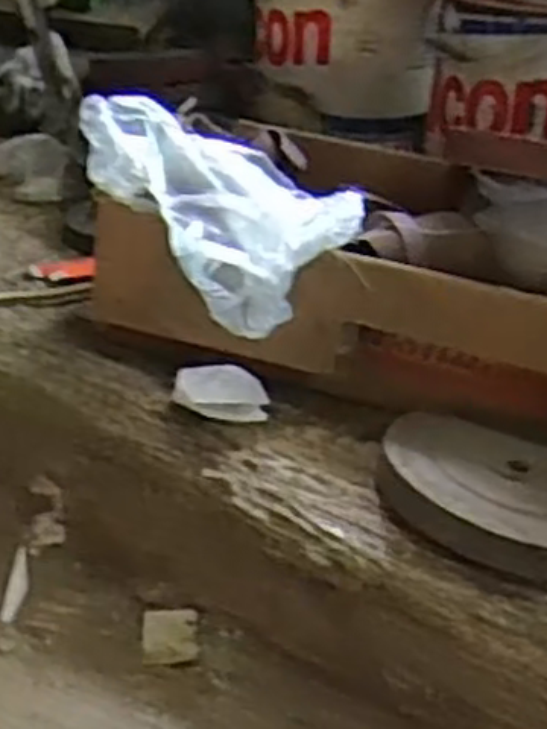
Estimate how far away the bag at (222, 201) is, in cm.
85.5
